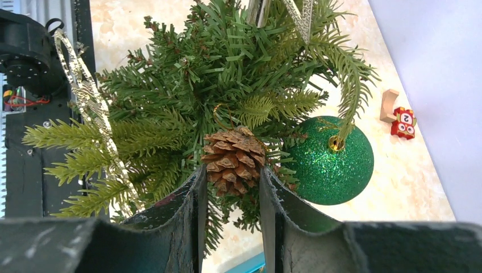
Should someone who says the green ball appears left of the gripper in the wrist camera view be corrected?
Yes.

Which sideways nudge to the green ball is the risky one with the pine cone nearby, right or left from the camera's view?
Left.

